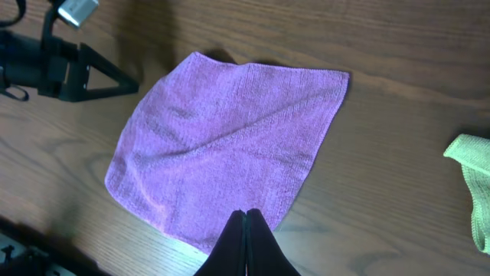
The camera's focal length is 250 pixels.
how wide the cloth at (x=225, y=130) is? Answer: 27.1 cm
